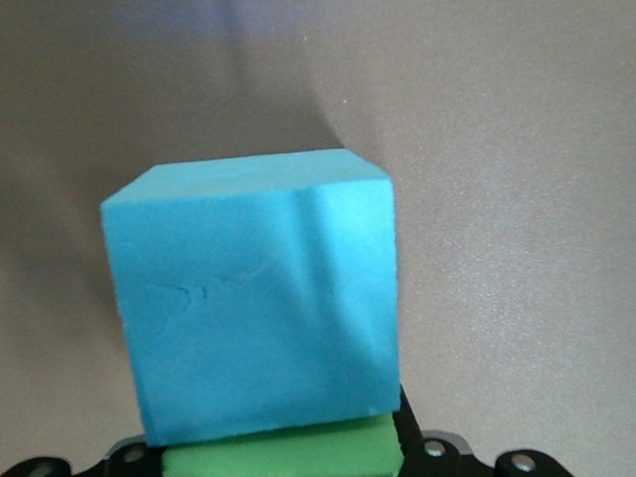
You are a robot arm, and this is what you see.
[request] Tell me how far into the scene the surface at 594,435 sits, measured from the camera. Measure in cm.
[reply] 18.8 centimetres from the camera.
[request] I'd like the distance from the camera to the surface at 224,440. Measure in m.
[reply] The depth is 0.116 metres.
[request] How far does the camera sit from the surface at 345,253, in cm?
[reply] Maybe 10.4 centimetres.
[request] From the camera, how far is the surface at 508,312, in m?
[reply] 0.174 metres from the camera.
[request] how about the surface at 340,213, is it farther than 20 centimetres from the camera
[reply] no
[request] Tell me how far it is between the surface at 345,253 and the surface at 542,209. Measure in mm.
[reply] About 94 millimetres, straight-line.
